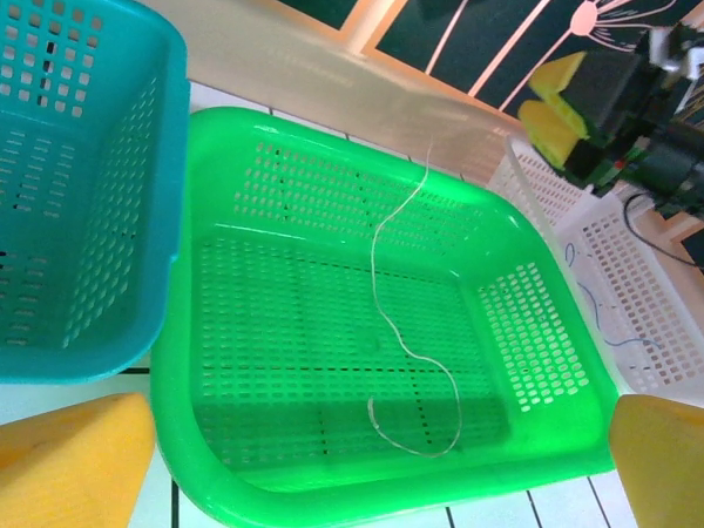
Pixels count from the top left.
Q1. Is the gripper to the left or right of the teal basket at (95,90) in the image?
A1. Right.

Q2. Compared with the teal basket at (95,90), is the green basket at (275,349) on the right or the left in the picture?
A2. Right.

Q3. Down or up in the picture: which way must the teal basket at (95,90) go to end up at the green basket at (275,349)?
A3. Down.

